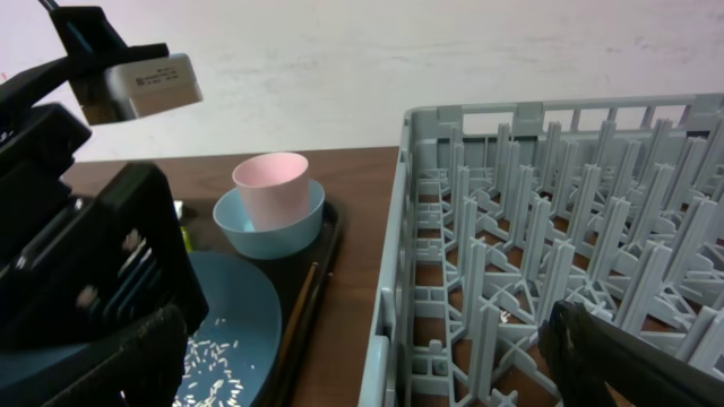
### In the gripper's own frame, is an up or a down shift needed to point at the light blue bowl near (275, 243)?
Down

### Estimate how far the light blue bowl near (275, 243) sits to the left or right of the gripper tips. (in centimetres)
Left by 8.4 cm

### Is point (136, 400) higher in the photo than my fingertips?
No

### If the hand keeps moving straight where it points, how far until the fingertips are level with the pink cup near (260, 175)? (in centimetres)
29.2 cm

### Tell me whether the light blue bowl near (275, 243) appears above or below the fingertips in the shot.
Above

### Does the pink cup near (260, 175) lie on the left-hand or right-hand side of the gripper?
Left

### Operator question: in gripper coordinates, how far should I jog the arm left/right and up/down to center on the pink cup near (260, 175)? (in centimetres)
Left by 10.5 cm, down by 6.5 cm

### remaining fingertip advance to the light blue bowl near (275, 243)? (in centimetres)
24.0 cm

